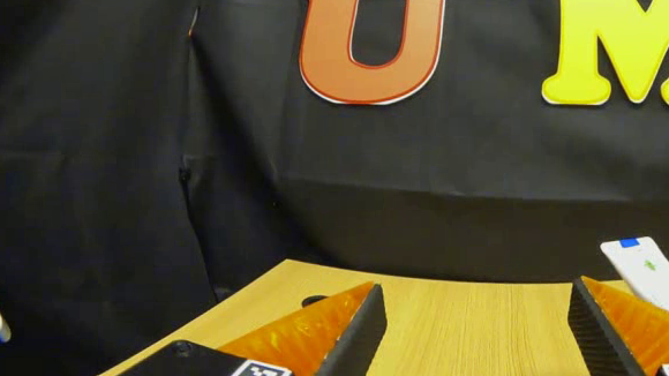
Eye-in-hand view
Depth estimate for pixel [380, 194], please.
55.2 cm
What distance is pixel [181, 170] from the camera at?
65.6 cm
How far does pixel [196, 128] lie from the point of view of this shot?
65.3 cm
Find the distance between pixel [306, 279] and the camera.
57.8 cm
What's the range from the camera to pixel [377, 195]?
55.4 cm
Report the depth difference of pixel [428, 288] with respect to pixel [602, 345].
44.4 cm
